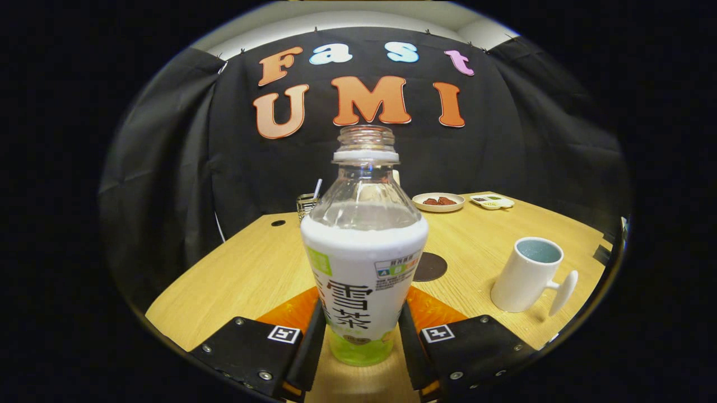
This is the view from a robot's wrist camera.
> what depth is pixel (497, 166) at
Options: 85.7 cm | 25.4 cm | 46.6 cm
85.7 cm
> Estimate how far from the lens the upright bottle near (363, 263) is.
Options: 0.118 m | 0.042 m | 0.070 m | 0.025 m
0.070 m
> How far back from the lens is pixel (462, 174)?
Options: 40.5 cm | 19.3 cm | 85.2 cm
85.2 cm
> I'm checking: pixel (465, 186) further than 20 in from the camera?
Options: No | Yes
Yes
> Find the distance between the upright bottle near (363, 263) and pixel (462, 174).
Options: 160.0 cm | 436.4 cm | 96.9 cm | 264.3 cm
96.9 cm
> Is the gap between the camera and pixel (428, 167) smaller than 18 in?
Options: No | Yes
No
